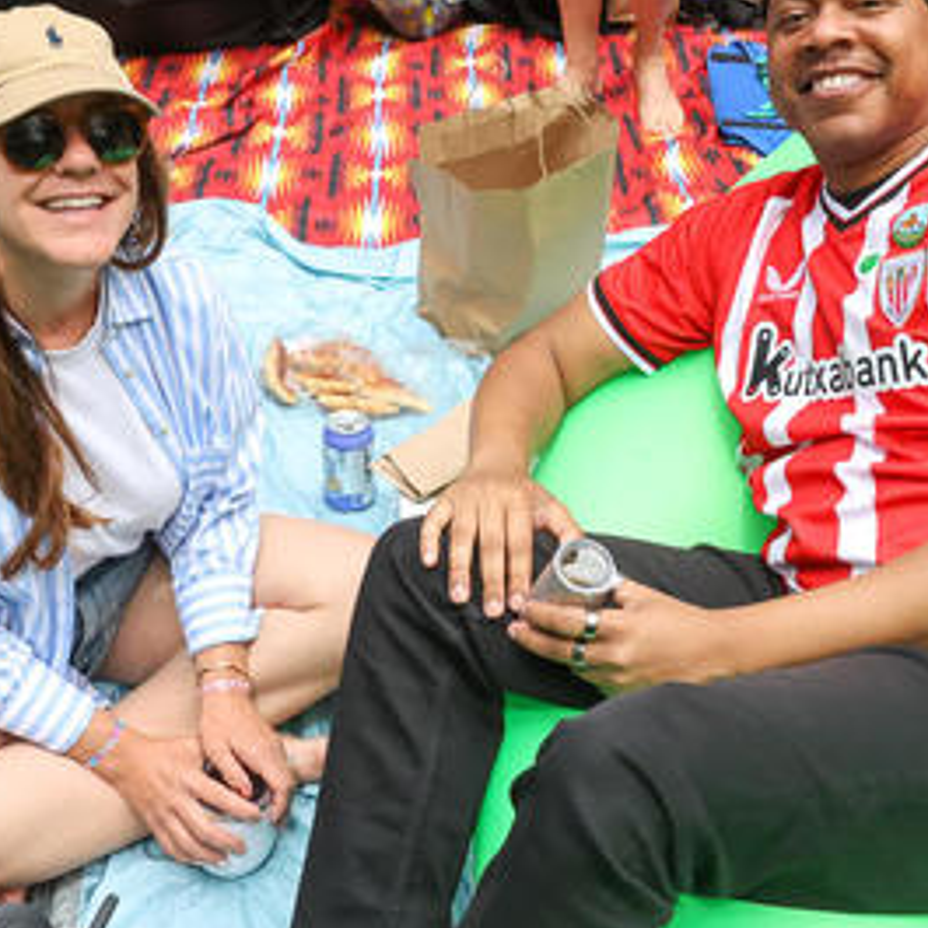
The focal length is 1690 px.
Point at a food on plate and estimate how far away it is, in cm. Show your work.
Location: (334, 379)
Edges: (264, 362), (425, 400)
Size in pixels = √((425 − 264)² + (400 − 362)²) = 165 px
Physical size ≈ 26.2 cm
Depth = focal length × physical size ÷ size in pixels = 1690 × 26.2 ÷ 165 = 268.4 cm
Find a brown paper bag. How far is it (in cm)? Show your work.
Location: (513, 211)
Edges: (456, 337), (565, 89)
Size in pixels = √((565 − 456)² + (337 − 89)²) = 271 px
Physical size ≈ 42.7 cm
Depth = focal length × physical size ÷ size in pixels = 1690 × 42.7 ÷ 271 = 266.3 cm
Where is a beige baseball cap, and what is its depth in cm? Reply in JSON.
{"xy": [26, 68], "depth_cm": 169.1}
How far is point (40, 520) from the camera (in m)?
1.81
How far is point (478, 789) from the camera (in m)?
1.75
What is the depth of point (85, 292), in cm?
186.6
